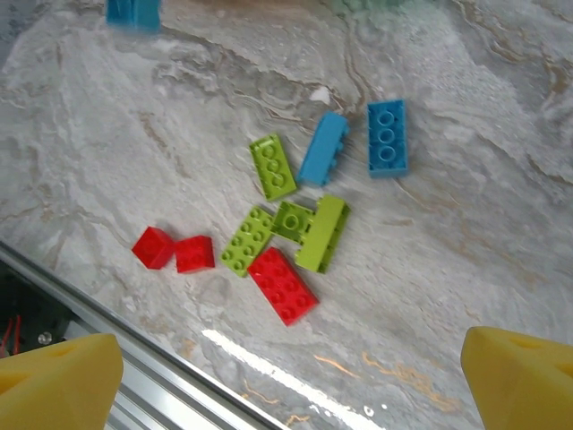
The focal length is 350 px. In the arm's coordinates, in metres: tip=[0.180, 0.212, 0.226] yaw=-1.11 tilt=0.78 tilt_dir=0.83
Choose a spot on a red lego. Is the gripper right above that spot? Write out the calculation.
Red lego: at (291, 299)
Spot straight below the gripper: (378, 322)
Gap right in the image ≈ -0.068 m
Gap up in the image ≈ 0.020 m
Image right, in the arm's axes = (cos(yaw), sin(yaw)) = (cos(-1.11), sin(-1.11)) = (0.445, -0.896)
Image up, in the arm's axes = (-sin(yaw), cos(yaw)) = (0.896, 0.445)
Move = gap right · image right + gap up · image up = -0.068 · (0.445, -0.896) + 0.020 · (0.896, 0.445) = (-0.012, 0.070) m
New position = tip + move = (0.180, 0.212) + (-0.012, 0.070) = (0.168, 0.282) m
Distance to move = √((-0.012)² + 0.070²) = 0.071 m
Lined up (within 0.02 m)? 0.071 ≥ 0.02, so no
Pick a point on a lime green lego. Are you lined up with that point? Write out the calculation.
Lime green lego: at (271, 163)
Spot straight below the gripper: (378, 322)
Gap right in the image ≈ -0.088 m
Gap up in the image ≈ 0.150 m
Image right, in the arm's axes = (cos(yaw), sin(yaw)) = (cos(-1.11), sin(-1.11)) = (0.445, -0.896)
Image up, in the arm's axes = (-sin(yaw), cos(yaw)) = (0.896, 0.445)
Move = gap right · image right + gap up · image up = -0.088 · (0.445, -0.896) + 0.150 · (0.896, 0.445) = (0.095, 0.146) m
New position = tip + move = (0.180, 0.212) + (0.095, 0.146) = (0.275, 0.358) m
Distance to move = √(0.095² + 0.146²) = 0.174 m
Lined up (within 0.02 m)? 0.174 ≥ 0.02, so no
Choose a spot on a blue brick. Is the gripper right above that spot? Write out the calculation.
Blue brick: at (387, 116)
Spot straight below the gripper: (378, 322)
Gap right in the image ≈ 0.025 m
Gap up in the image ≈ 0.171 m
Image right, in the arm's axes = (cos(yaw), sin(yaw)) = (cos(-1.11), sin(-1.11)) = (0.445, -0.896)
Image up, in the arm's axes = (-sin(yaw), cos(yaw)) = (0.896, 0.445)
Move = gap right · image right + gap up · image up = 0.025 · (0.445, -0.896) + 0.171 · (0.896, 0.445) = (0.164, 0.054) m
New position = tip + move = (0.180, 0.212) + (0.164, 0.054) = (0.344, 0.266) m
Distance to move = √(0.164² + 0.054²) = 0.173 m
Lined up (within 0.02 m)? 0.173 ≥ 0.02, so no
